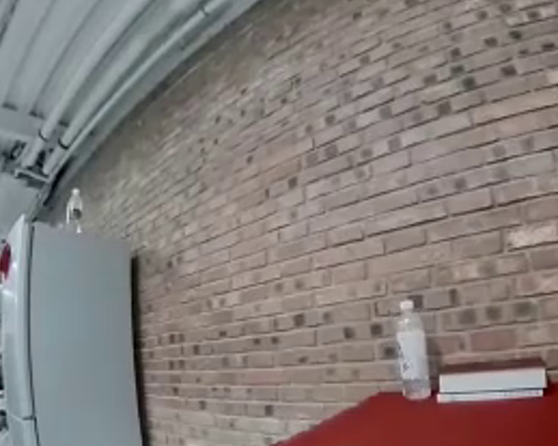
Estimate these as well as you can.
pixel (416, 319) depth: 0.66 meters
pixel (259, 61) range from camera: 1.44 meters
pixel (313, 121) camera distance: 1.15 meters
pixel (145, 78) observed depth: 2.01 meters
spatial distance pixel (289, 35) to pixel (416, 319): 1.26 meters
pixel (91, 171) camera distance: 2.49 meters
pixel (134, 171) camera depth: 1.95 meters
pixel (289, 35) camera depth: 1.36 meters
